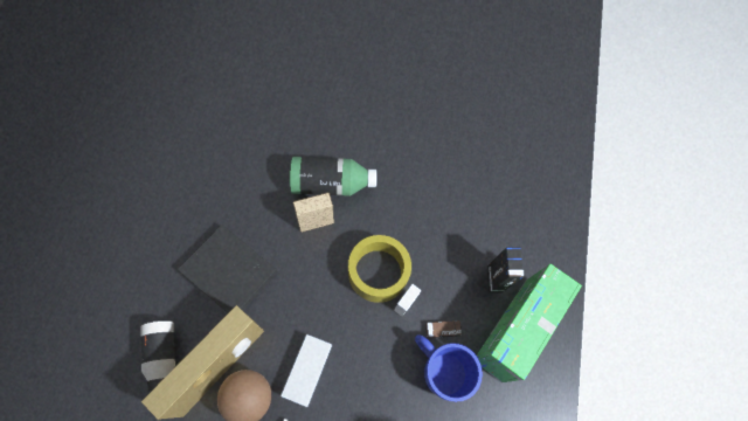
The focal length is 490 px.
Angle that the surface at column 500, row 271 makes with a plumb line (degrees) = 0°
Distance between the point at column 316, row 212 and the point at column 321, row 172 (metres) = 0.074m
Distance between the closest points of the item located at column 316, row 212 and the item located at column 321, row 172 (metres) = 0.020m
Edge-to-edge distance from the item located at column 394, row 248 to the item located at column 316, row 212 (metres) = 0.065m
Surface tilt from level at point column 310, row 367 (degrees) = 0°
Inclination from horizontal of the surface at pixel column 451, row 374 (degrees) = 0°
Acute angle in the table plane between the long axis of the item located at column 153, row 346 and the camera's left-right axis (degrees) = 79°
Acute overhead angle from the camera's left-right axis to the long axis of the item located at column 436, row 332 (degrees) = 4°
